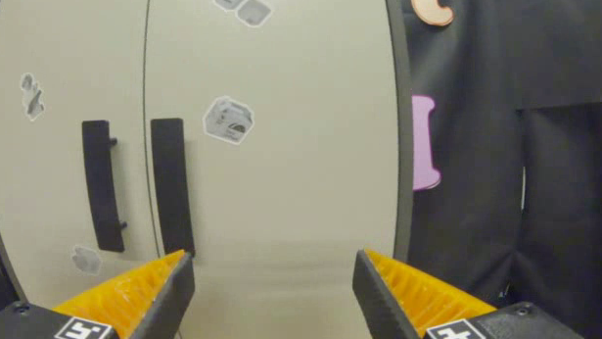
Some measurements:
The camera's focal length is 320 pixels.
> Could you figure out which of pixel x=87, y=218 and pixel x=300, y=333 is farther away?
pixel x=300, y=333
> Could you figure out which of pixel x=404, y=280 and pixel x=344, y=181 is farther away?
pixel x=344, y=181
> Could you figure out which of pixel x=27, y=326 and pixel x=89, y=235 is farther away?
pixel x=89, y=235
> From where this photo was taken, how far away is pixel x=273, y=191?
approx. 297 mm
